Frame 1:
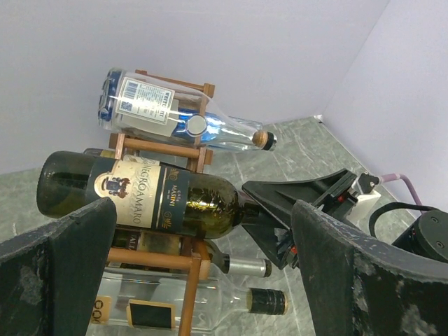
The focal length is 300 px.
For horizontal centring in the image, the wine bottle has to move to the right.
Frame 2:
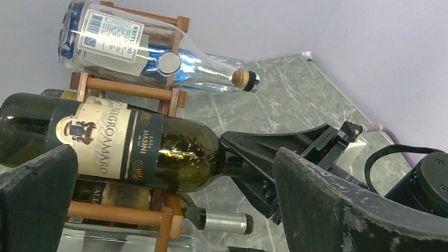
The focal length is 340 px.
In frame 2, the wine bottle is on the left.
